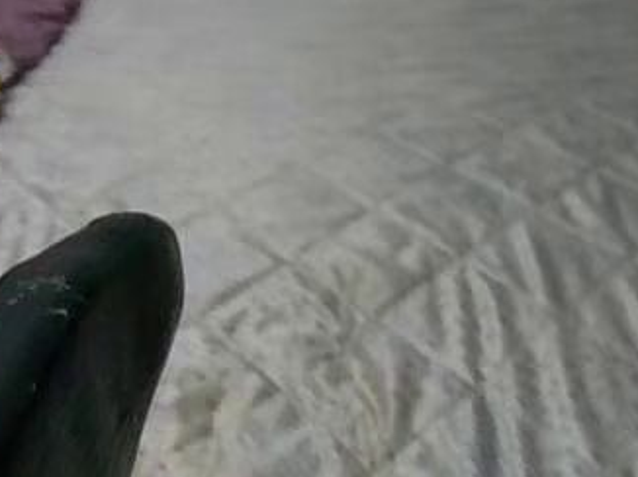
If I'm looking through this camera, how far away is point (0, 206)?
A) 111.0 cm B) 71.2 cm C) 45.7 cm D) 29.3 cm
B
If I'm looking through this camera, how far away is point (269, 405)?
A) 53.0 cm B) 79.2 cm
A
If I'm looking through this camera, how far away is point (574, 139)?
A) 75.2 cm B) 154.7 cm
A
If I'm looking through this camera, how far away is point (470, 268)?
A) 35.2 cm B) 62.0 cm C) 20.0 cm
B
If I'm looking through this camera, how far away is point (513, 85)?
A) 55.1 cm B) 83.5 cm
B
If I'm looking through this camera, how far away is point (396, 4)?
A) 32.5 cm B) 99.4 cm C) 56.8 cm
B
